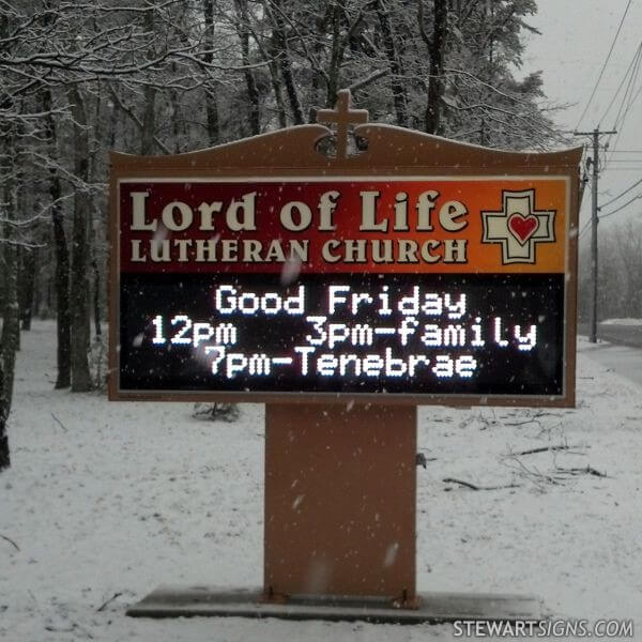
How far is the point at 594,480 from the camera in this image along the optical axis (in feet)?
33.4

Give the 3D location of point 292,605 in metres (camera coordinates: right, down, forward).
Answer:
(-0.17, 1.74, 5.87)

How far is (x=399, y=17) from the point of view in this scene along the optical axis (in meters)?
17.0

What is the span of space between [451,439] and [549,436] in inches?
54.1

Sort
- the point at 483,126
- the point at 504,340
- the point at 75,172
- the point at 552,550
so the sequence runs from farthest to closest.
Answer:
the point at 75,172 → the point at 483,126 → the point at 552,550 → the point at 504,340

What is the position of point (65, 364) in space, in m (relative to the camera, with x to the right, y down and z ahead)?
(-5.87, 1.00, 21.97)

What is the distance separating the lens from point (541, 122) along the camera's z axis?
1691cm

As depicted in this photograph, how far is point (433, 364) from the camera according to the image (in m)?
5.50

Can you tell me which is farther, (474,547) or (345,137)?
(474,547)

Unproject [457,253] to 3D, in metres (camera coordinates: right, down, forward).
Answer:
(0.79, -0.39, 5.53)

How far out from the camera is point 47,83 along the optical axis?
8523 millimetres

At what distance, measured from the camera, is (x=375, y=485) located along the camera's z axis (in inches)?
232

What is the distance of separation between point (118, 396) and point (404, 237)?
1951 mm

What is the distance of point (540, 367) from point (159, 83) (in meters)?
4.81

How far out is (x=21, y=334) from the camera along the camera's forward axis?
147 ft

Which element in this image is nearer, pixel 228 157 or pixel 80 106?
pixel 228 157

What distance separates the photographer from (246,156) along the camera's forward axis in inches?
227

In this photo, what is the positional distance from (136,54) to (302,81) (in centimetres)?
1025

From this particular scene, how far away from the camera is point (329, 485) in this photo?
592 cm

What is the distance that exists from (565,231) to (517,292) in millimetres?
457

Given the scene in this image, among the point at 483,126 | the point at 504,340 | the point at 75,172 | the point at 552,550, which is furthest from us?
the point at 75,172

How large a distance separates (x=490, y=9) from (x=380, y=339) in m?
16.6

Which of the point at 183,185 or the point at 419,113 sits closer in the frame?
the point at 183,185
